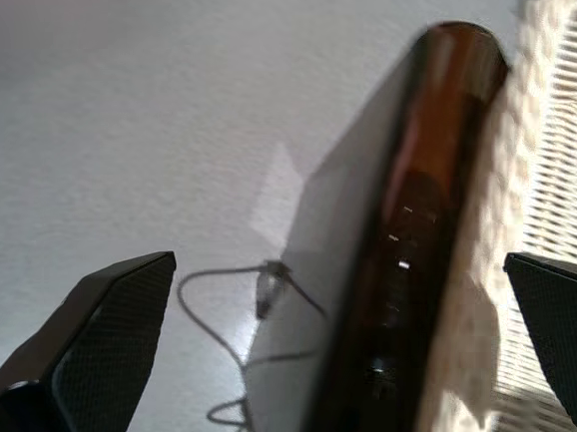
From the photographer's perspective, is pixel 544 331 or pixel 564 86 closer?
pixel 544 331

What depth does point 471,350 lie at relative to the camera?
12.8cm

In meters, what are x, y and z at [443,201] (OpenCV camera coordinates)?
(0.078, -0.007, 0.193)

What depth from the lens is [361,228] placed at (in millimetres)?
211

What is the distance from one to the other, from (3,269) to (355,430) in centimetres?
58.8

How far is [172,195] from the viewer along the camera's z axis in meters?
0.584

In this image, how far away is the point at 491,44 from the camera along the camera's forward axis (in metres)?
0.224

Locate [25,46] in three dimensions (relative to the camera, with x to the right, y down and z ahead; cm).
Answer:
(-43.0, -27.8, 65.0)

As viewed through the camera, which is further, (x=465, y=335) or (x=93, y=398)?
(x=465, y=335)

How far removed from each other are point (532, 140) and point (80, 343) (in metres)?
0.155

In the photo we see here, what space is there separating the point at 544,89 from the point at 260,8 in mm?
610

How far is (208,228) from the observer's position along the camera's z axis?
0.571 meters

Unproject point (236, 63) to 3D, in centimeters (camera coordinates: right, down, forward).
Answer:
(-8.4, -24.5, 63.6)

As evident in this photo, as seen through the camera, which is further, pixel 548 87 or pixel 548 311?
pixel 548 87

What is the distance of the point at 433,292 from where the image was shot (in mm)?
178

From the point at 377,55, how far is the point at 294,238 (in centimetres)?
32.9

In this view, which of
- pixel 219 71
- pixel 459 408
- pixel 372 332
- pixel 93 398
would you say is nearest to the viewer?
pixel 93 398

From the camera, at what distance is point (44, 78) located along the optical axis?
63.5cm

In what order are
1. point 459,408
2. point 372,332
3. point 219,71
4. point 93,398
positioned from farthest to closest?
point 219,71
point 372,332
point 459,408
point 93,398

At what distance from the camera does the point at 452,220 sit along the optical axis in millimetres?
191

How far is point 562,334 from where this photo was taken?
0.080 metres

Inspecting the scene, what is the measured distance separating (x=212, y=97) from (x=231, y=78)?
4.4 cm

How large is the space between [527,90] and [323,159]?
17.80 inches
